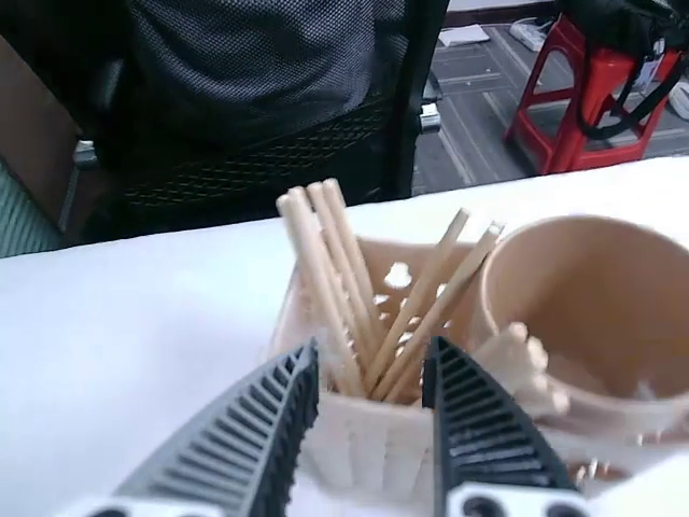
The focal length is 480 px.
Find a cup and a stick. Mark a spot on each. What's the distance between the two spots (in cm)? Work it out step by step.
Cup: pixel (596, 285), depth ≈ 20.2 cm
Stick: pixel (426, 280), depth ≈ 20.4 cm
Offset in the image plane ≈ 7.0 cm
Depth offset = 20.4 - 20.2 = 0.2 cm
Total distance = √(offset in the image plane² + depth offset²) = √(7.0² + 0.2²) = 7.0 cm
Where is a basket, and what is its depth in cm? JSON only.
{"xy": [369, 447], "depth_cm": 20.7}
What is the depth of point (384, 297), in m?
0.232
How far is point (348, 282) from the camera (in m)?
0.208
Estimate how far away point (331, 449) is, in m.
0.224
